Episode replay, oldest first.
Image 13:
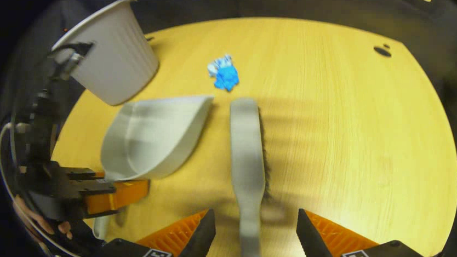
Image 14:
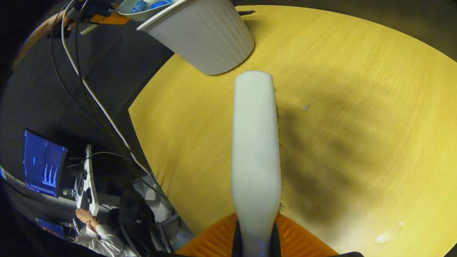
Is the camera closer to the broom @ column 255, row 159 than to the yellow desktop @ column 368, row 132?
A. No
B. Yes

B

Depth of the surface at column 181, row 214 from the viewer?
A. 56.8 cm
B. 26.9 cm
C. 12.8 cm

B

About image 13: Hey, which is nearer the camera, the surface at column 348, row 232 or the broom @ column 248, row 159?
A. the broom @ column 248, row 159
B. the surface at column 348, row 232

B

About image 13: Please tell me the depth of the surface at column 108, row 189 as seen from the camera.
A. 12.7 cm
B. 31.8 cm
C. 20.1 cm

A

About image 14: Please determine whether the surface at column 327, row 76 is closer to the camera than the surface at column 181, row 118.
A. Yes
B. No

A

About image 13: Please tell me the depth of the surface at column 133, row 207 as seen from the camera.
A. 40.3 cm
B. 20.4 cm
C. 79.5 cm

B

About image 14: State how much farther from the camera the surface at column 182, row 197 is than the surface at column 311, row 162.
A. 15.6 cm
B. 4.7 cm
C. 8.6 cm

C

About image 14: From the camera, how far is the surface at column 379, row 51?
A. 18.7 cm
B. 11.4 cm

A

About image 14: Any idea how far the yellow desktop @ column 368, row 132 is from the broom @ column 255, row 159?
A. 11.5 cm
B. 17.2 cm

B

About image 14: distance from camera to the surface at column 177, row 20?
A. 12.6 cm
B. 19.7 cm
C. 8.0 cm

B

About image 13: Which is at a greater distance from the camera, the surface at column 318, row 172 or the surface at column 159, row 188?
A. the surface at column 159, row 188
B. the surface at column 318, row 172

A

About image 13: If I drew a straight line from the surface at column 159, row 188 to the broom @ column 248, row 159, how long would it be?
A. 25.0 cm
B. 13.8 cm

B

